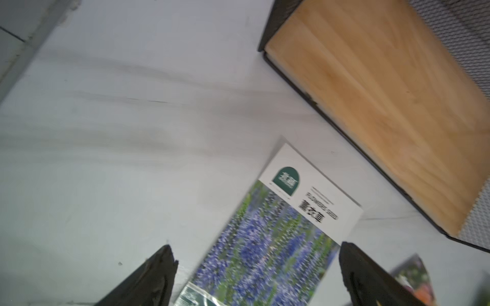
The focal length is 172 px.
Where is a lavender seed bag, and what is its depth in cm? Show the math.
Pixel: (267, 243)
Endpoints: (227, 222), (319, 284)
Apparent span = √((319 − 227)² + (284 − 222)²) = 111 px
Physical span ≈ 11.4 cm
Depth = focal length × physical span ÷ apparent span = 172 × 11.4 ÷ 111 = 17.7 cm
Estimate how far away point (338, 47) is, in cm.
18.1
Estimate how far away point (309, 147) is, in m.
0.18
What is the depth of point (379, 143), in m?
0.18
